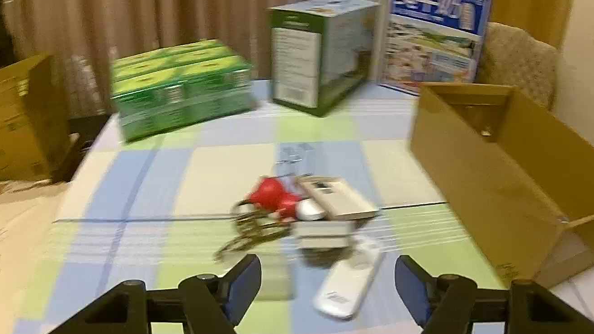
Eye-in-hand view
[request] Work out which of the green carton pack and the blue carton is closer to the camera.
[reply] green carton pack
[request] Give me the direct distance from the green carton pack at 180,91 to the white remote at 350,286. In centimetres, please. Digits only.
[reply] 43.8
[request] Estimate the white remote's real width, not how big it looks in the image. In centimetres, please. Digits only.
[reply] 4.8
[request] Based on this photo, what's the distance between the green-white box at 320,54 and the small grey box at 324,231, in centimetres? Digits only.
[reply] 35.4
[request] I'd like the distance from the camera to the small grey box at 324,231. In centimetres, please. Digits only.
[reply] 35.2
